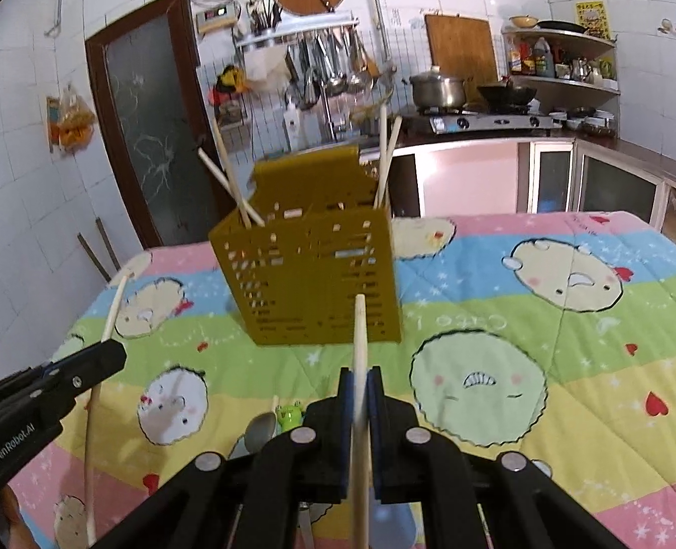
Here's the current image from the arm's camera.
Q: Is the metal spoon at <259, 433> or the pot at <437, 90> the nearer one?
A: the metal spoon
Q: Determine whether the blue spoon at <391, 532> is positioned farther from the camera than the spot at <377, 87>. Yes or no?
A: no
Q: How far away from the viewer does the spot at <504, 172> sit? Give it in millimetres.
A: 1198 millimeters
Q: 2600 millimeters — is the spot at <419, 191> closer than that to the camera? Yes or no?
A: yes
Q: How much distance separates the camera from the spot at <243, 83>? Give it in millimetres.
A: 1145 millimeters
Q: Camera-to-spot at <410, 456> range? Give it in millimetres.
A: 70 millimeters
